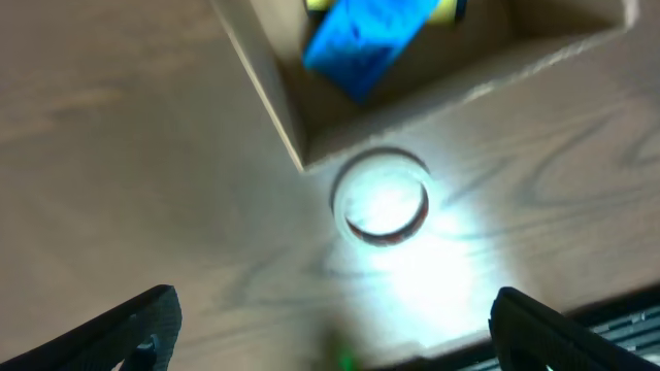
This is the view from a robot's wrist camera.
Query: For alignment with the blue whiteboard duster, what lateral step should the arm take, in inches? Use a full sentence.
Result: Lining my fingers up with the blue whiteboard duster takes a sideways move of 0.9 inches to the right.
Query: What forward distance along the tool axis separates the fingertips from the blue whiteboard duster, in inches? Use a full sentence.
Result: The approach-axis offset between the TCP and the blue whiteboard duster is 6.4 inches.
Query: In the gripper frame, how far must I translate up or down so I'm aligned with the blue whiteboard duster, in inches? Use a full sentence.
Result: To bring the jaws onto the blue whiteboard duster vertically in the wrist view, the gripper should travel 2.7 inches up.
